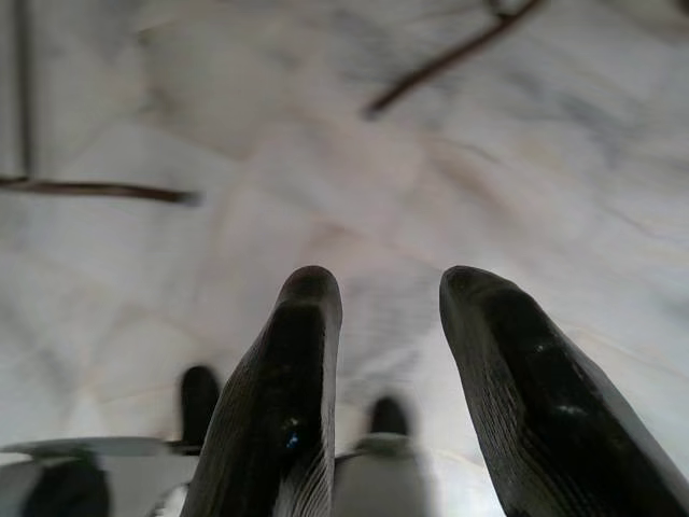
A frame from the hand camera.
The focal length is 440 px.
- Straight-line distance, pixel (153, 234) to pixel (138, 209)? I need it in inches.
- approx. 2.3 inches
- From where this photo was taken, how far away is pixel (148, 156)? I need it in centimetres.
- approx. 82.5 centimetres
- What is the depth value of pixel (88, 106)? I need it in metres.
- approx. 0.851 metres
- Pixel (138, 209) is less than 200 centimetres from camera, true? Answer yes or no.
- yes
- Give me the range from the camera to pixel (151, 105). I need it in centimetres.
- approx. 84.3 centimetres
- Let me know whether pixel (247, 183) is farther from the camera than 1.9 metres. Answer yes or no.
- no
